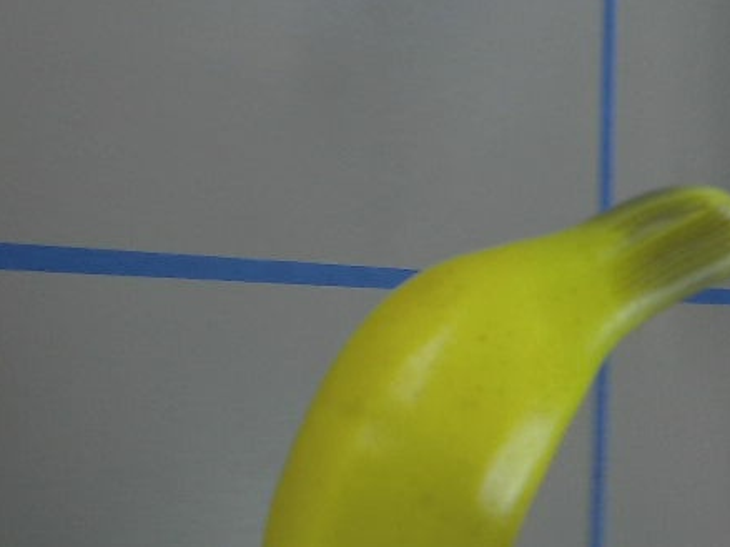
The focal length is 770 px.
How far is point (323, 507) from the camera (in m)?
0.116
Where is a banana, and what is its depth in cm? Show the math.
Pixel: (441, 409)
Endpoints: (379, 306), (559, 443)
Span in pixels = sqrt((559 - 379)^2 + (443 - 306)^2) = 226 px
Physical span: about 3.5 cm
Distance from the camera = focal length * physical span / span in pixels = 770 * 3.5 / 226 = 11.9 cm
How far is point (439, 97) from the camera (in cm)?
37.8
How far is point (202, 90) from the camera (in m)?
0.320
